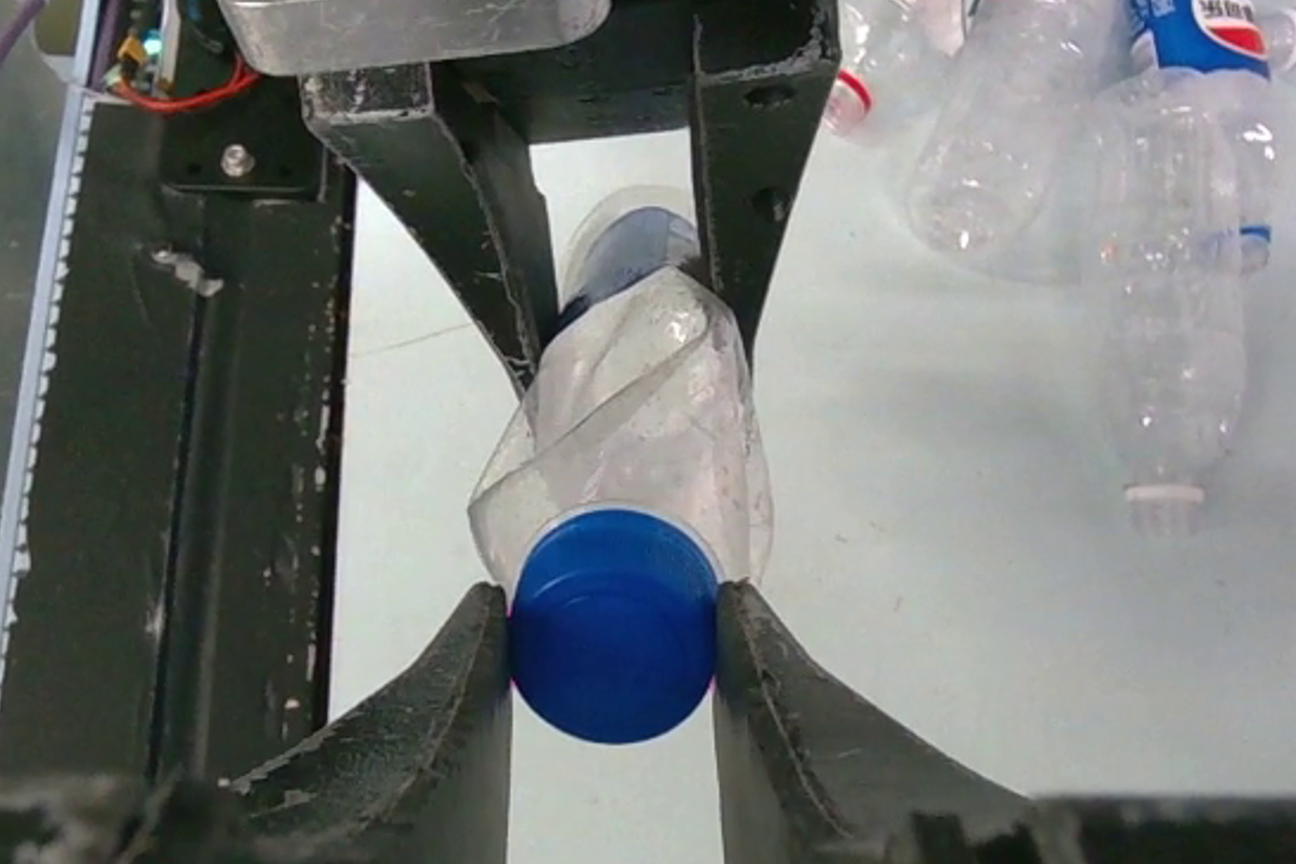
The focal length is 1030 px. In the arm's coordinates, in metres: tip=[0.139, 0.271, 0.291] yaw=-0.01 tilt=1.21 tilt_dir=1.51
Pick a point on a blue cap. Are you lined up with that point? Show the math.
Blue cap: at (615, 594)
Going straight down, the gripper lands at: (616, 601)
Gap right in the image ≈ -0.002 m
Gap up in the image ≈ -0.003 m
Image right, in the arm's axes = (cos(yaw), sin(yaw)) = (cos(-0.01), sin(-0.01)) = (1.000, -0.010)
Image up, in the arm's axes = (-sin(yaw), cos(yaw)) = (0.010, 1.000)
Move = gap right × image right + gap up × image up = -0.002 × (1.000, -0.010) + (-0.003) × (0.010, 1.000) = (-0.002, -0.003) m
Target = tip + move = (0.139, 0.271) + (-0.002, -0.003) = (0.137, 0.268) m
Distance to move = √((-0.002)² + (-0.003)²) = 0.004 m
Lined up (within 0.02 m)? 0.004 < 0.02, so yes
